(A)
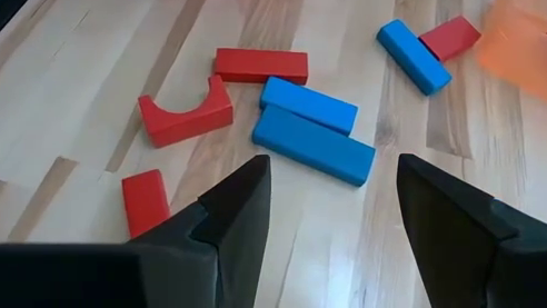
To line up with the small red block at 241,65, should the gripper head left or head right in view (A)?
left

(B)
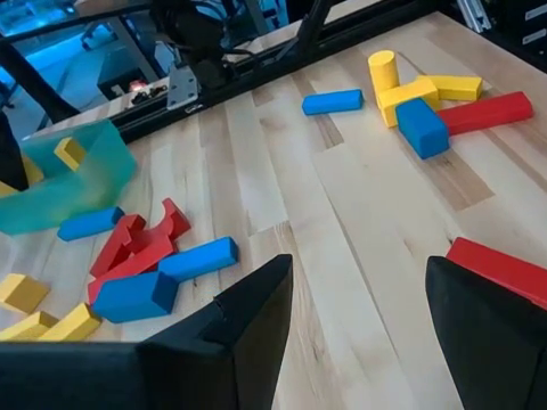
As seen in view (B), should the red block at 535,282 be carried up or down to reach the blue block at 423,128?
up

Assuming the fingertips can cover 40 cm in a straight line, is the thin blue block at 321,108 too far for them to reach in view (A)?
no

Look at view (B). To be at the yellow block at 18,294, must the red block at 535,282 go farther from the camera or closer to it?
farther

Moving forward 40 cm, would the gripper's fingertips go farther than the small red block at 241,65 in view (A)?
yes

